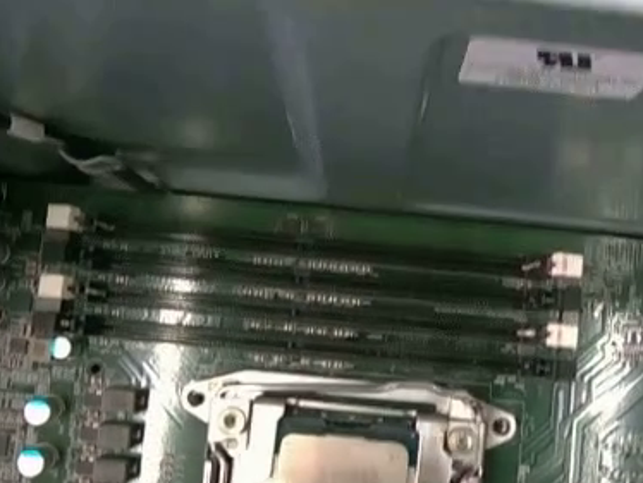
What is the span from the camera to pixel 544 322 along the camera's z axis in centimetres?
19.9

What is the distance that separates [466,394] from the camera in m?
0.201

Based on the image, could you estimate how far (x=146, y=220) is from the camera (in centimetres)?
21.8

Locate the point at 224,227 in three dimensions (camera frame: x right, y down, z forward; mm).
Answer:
(-30, -4, 216)

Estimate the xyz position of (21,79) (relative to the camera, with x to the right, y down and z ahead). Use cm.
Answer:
(-6.2, -3.3, 14.9)

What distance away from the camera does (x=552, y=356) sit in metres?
0.196

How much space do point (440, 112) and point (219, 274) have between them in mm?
105

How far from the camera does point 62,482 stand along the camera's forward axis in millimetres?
207

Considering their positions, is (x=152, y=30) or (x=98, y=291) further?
(x=98, y=291)

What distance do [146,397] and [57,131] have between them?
0.082 meters

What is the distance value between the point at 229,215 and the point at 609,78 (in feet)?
0.438

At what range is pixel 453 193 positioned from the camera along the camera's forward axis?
0.193 metres

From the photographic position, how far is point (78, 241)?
20.7 centimetres

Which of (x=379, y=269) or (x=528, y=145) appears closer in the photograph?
(x=528, y=145)

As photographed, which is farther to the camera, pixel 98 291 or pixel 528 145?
pixel 98 291

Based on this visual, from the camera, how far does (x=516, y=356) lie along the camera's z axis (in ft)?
0.665

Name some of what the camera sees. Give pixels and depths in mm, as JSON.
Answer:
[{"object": "silvery cpu cover", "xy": [227, 456], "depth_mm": 203}]

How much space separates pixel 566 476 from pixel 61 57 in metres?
0.176
